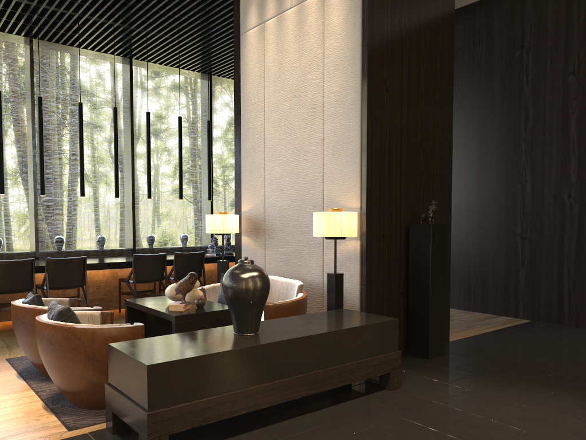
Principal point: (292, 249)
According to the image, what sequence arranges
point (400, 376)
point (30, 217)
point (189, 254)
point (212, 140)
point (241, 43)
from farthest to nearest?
point (212, 140), point (30, 217), point (189, 254), point (241, 43), point (400, 376)

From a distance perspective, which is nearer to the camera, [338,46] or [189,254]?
[338,46]

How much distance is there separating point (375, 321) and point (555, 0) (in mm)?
4888

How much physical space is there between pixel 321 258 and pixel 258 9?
2.86 meters

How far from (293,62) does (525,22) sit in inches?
128

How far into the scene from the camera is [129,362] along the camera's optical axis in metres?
2.72

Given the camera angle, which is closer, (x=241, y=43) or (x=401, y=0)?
(x=401, y=0)

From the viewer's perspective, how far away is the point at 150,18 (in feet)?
22.2

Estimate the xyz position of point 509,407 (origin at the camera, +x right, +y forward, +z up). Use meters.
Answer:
(1.43, 3.36, -1.04)

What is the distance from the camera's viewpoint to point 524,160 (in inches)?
250

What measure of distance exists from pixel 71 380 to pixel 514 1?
657 cm

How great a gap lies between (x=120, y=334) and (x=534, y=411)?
2.73m

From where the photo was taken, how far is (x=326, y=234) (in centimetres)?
417

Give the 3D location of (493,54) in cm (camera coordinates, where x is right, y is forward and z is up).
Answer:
(262, 662, 256)

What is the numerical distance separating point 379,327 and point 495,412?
3.01 ft

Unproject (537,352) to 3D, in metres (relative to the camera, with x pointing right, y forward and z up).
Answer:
(2.31, 4.80, -0.96)

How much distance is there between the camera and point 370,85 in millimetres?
4337

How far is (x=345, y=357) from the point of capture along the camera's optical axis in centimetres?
341

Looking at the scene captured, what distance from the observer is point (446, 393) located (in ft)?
11.9

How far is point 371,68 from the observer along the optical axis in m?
4.33

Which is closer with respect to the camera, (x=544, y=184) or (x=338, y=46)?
(x=338, y=46)

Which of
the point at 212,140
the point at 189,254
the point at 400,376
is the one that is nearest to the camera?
the point at 400,376

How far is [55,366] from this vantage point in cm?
325
